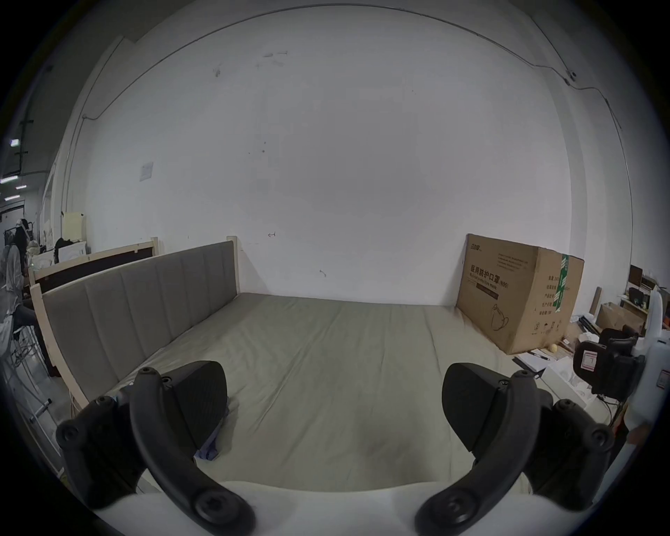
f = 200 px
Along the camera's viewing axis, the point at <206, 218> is 118.5cm out.
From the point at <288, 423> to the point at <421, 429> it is 34.0cm.
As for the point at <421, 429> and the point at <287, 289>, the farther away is the point at <287, 289>.
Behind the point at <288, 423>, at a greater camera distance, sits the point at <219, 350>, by 24.2cm.
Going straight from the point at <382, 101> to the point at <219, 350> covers 159.2cm.
